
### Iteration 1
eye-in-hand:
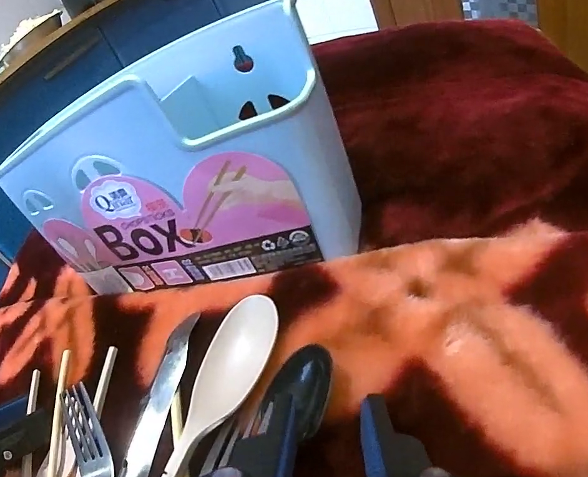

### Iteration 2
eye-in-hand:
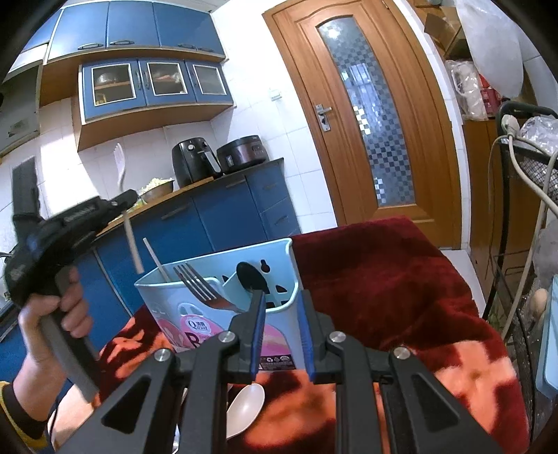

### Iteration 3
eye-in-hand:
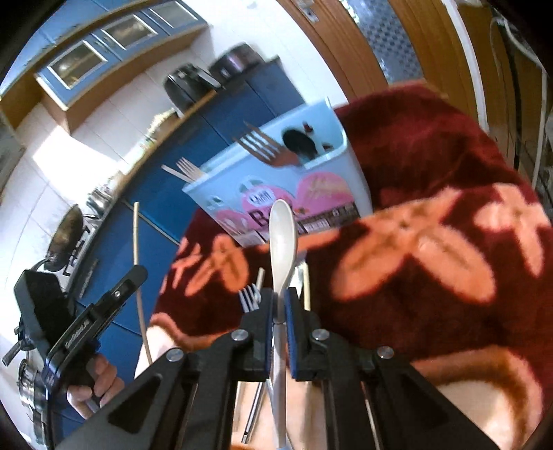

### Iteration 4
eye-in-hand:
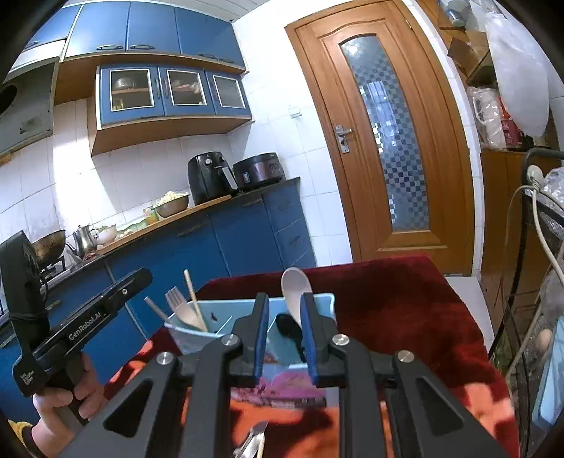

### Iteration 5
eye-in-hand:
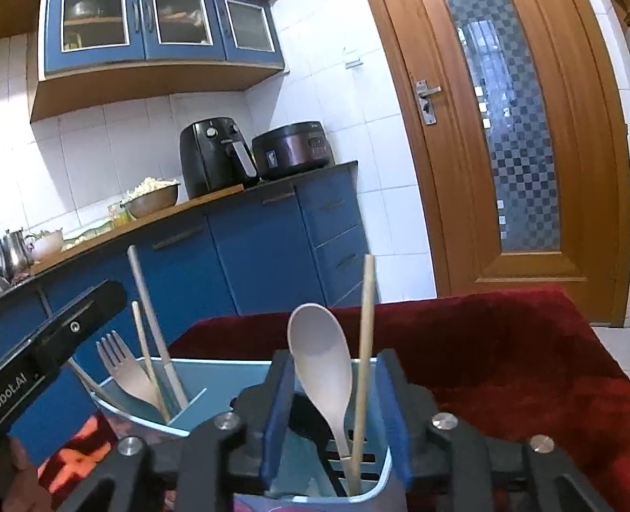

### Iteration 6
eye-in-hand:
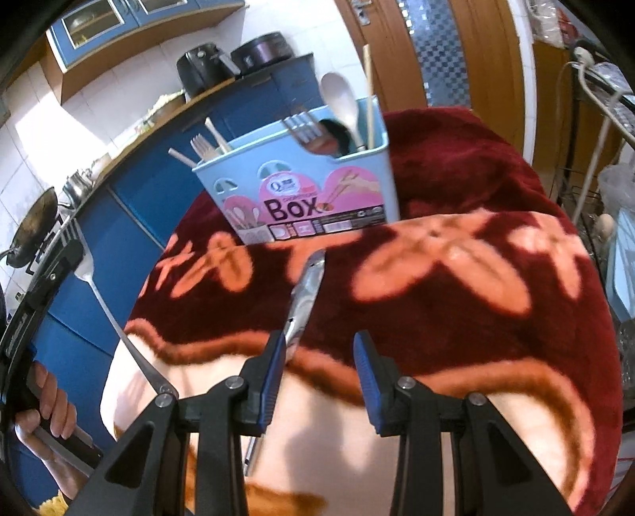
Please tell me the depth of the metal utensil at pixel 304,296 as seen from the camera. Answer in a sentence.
The distance from the camera to the metal utensil at pixel 304,296 is 197 mm.
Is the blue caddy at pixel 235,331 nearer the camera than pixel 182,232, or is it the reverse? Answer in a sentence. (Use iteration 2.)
Comparing the blue caddy at pixel 235,331 and pixel 182,232, the smaller distance from the camera belongs to the blue caddy at pixel 235,331.
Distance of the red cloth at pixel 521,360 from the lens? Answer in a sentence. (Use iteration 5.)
The red cloth at pixel 521,360 sits 239 mm from the camera.
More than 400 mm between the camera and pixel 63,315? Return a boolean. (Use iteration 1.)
False
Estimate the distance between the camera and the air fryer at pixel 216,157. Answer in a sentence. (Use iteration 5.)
The depth at the air fryer at pixel 216,157 is 1076 mm.
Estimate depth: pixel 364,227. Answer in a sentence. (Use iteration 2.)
The distance between the lens and pixel 364,227 is 402 mm.
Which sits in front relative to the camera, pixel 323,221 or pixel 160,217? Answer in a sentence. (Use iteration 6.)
When pixel 323,221 and pixel 160,217 are compared by distance to the camera, the closer is pixel 323,221.
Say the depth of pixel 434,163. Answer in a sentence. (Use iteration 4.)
The photo places pixel 434,163 at a depth of 938 mm.
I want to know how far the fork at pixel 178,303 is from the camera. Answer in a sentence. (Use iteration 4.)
The camera sees the fork at pixel 178,303 at a depth of 245 mm.
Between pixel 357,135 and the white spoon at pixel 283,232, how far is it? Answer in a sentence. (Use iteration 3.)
The distance from the white spoon at pixel 283,232 to pixel 357,135 is 245 mm.
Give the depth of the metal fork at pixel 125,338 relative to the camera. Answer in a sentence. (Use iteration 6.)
The metal fork at pixel 125,338 has a depth from the camera of 143 mm.
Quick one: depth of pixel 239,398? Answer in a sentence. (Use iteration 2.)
Seen from the camera, pixel 239,398 lies at a depth of 149 mm.
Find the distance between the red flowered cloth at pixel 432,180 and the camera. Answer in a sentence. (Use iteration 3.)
The camera is separated from the red flowered cloth at pixel 432,180 by 179 mm.
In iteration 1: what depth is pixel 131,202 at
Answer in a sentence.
Looking through the camera, pixel 131,202 is about 164 mm away.
